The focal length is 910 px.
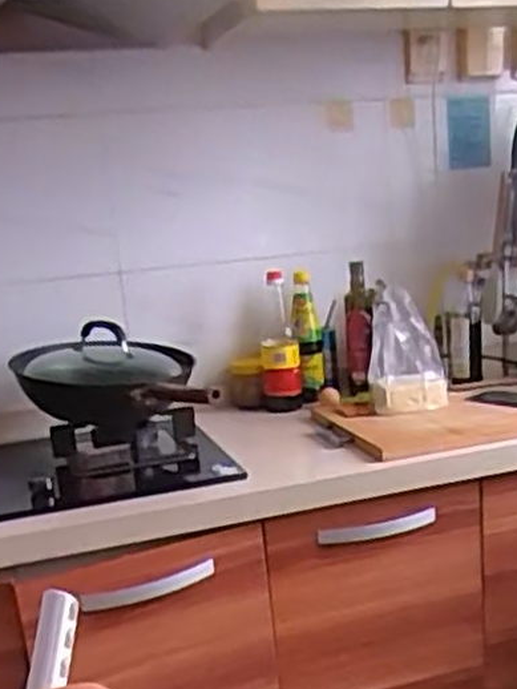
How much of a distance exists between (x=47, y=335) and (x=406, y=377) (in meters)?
0.697

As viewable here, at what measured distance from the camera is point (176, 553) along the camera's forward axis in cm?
134.7

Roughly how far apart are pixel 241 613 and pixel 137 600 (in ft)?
0.628

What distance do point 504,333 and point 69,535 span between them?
1019 millimetres

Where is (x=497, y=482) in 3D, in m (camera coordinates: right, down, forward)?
(0.406, 0.235, 1.526)

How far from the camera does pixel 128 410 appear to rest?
149.3 centimetres

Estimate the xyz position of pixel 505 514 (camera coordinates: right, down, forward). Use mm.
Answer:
(429, 295, 1553)

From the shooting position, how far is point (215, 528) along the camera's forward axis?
1.379 meters

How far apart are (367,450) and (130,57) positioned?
888mm

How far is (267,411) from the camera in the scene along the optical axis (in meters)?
1.899

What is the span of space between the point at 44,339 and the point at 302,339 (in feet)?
1.685

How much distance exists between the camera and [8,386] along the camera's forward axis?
1765 millimetres

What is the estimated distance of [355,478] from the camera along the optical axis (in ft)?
4.713

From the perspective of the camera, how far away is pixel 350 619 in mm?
1498

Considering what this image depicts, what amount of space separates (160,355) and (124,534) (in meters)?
0.407

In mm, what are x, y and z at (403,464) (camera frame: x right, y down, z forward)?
(235, 197, 1464)

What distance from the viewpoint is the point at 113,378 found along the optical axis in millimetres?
1534

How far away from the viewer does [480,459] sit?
1.507 metres
